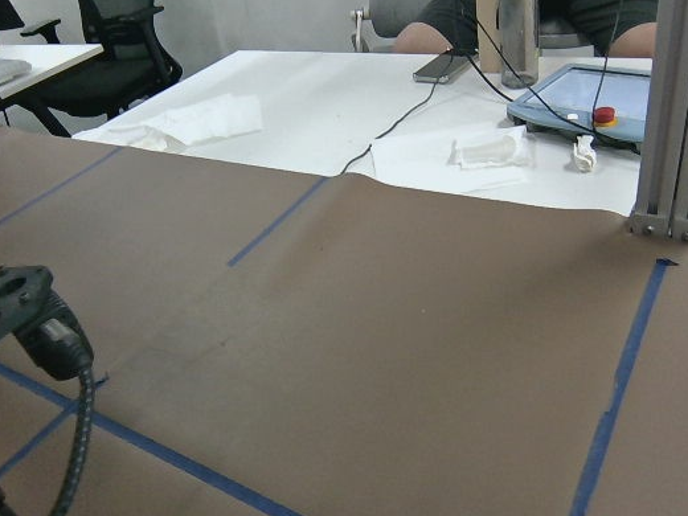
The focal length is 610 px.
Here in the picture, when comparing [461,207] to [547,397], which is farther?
[461,207]

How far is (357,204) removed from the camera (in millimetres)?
606

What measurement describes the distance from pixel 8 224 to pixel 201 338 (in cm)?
33.6

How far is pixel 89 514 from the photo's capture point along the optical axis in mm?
412

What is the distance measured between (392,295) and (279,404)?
0.13m

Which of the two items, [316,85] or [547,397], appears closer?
[547,397]

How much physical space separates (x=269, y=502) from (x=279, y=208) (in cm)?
31.1

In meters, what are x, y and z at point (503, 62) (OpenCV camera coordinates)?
(0.242, -0.296, 0.925)

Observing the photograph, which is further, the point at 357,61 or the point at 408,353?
the point at 357,61

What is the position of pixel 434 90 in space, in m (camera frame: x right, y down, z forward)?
(0.142, -0.263, 0.959)

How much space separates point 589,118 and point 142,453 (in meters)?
0.67

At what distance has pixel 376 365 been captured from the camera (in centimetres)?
45.7

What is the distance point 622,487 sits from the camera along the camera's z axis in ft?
1.17

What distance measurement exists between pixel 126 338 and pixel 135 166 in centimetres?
28.8

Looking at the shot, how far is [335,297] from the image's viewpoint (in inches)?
20.35

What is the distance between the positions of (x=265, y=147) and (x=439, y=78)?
0.30 meters

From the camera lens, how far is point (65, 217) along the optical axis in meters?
0.69

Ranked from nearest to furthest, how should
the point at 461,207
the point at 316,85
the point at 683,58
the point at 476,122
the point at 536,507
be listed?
the point at 536,507
the point at 683,58
the point at 461,207
the point at 476,122
the point at 316,85

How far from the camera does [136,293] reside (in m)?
0.57

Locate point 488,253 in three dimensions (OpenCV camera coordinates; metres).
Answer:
(0.124, -0.004, 0.522)

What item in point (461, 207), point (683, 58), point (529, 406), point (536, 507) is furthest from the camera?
point (461, 207)

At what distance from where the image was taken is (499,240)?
1.740 feet

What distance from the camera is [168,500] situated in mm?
408
